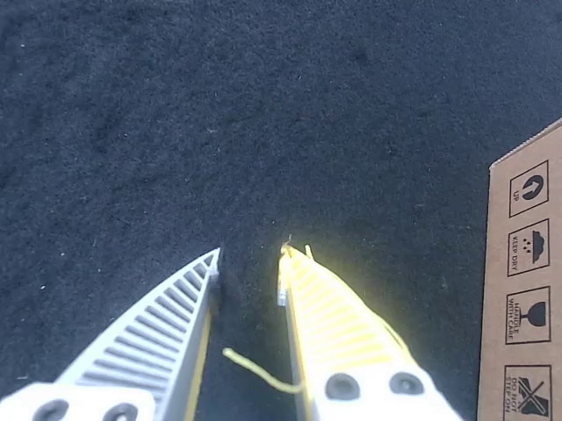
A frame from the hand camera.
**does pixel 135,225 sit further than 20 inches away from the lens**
no

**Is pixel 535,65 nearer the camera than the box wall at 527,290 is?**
no

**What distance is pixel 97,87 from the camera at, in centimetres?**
I'd say 19.6 centimetres.

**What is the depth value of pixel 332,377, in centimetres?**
Roughly 7.9 centimetres.

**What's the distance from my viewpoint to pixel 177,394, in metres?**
Around 0.080 metres.

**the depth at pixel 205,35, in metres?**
I'd say 0.223 metres.

